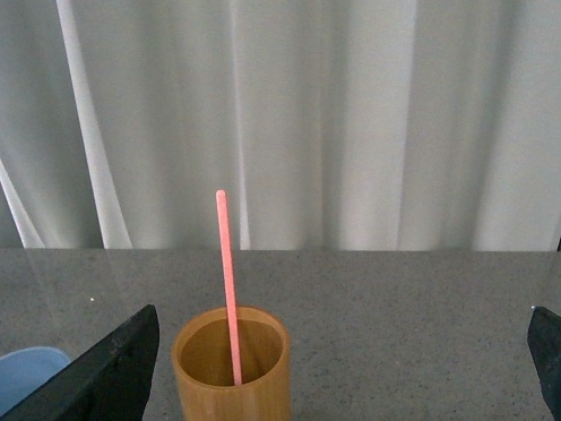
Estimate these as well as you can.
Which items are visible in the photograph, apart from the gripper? Cup, stick, blue container, curtain, speckled surface
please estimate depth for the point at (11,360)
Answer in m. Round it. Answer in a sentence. The depth of the point at (11,360) is 0.34 meters.
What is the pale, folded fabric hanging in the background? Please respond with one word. Curtain
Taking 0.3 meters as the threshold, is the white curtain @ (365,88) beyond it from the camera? yes
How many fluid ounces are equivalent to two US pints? 32 US fluid ounces
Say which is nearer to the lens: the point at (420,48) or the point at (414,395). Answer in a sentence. Comparing how far the point at (420,48) and the point at (414,395) are from the camera, the nearer is the point at (414,395).
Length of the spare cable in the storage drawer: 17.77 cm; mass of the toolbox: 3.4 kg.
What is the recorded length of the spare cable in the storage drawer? The recorded length of the spare cable is 17.77 cm.
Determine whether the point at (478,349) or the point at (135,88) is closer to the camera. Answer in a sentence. Looking at the point at (478,349) and the point at (135,88), the camera sits closer to the point at (478,349).
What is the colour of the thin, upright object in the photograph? The thin, upright object is pink.
